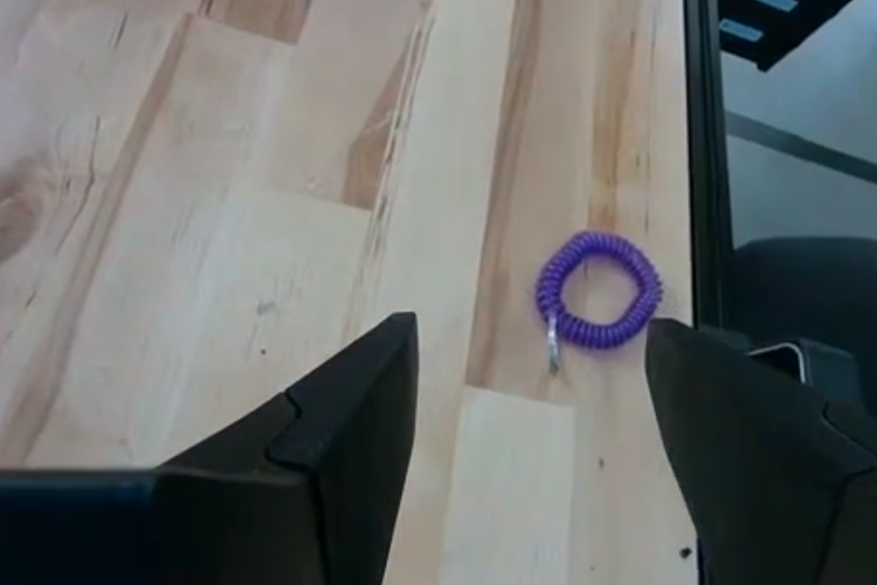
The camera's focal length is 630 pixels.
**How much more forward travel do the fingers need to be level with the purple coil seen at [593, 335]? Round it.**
approx. 11 centimeters

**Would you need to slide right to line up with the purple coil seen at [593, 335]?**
yes

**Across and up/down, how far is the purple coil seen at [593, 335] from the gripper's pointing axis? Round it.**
right: 3 centimeters; down: 6 centimeters

